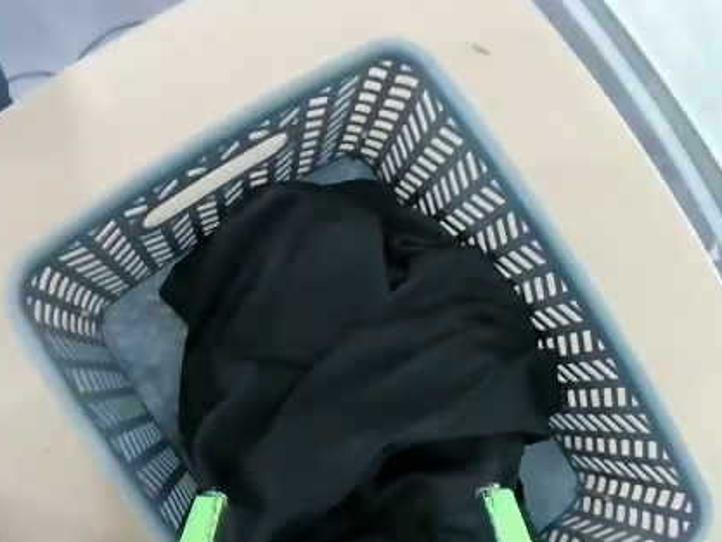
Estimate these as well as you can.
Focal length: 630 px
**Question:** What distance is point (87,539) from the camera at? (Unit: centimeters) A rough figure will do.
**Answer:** 33

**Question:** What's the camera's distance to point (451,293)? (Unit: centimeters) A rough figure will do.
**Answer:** 31

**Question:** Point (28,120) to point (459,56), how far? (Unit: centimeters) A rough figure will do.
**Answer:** 30

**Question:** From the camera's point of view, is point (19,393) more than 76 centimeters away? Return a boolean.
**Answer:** False

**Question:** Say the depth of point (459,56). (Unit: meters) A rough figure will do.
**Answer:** 0.44

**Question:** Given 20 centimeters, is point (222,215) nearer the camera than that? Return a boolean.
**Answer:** False

